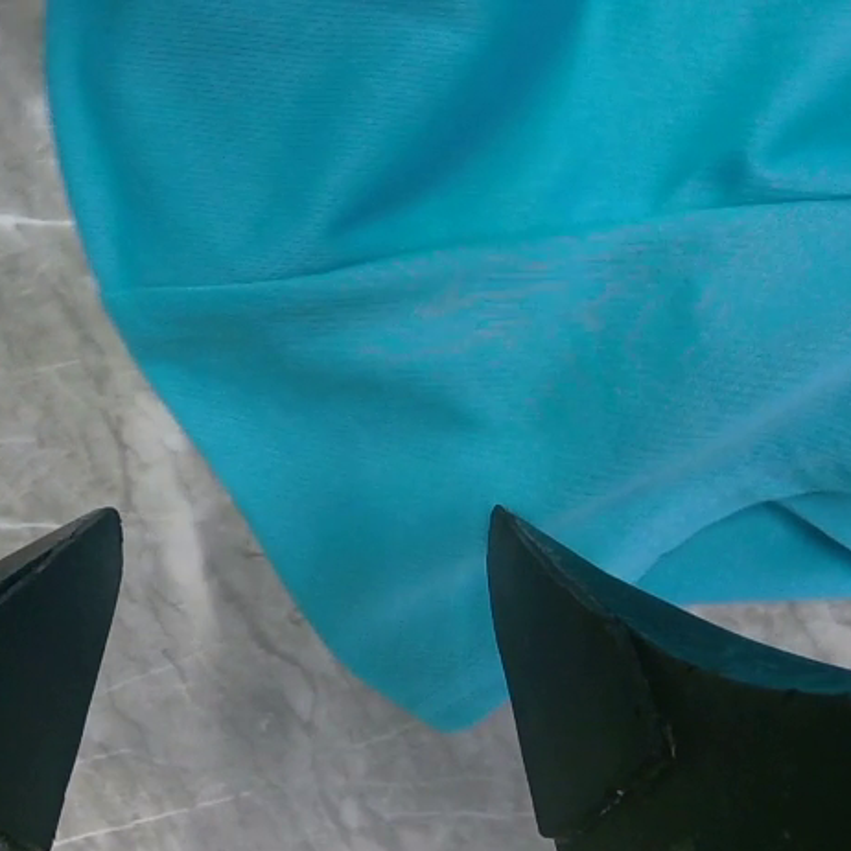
How close are the fingertips to the shirt located at (496, 369), distance-wise?
Options: 0.052 m | 0.007 m | 0.027 m | 0.014 m
Answer:
0.052 m
